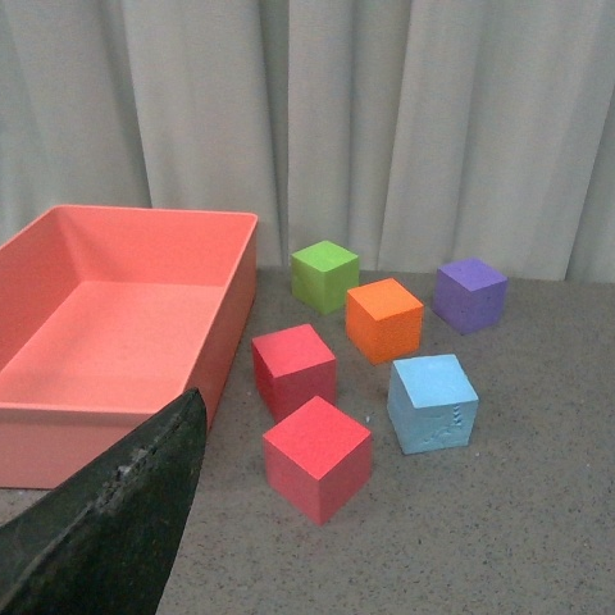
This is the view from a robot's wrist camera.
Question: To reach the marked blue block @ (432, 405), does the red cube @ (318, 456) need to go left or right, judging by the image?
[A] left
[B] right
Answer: B

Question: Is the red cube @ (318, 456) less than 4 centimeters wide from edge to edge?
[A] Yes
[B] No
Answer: B

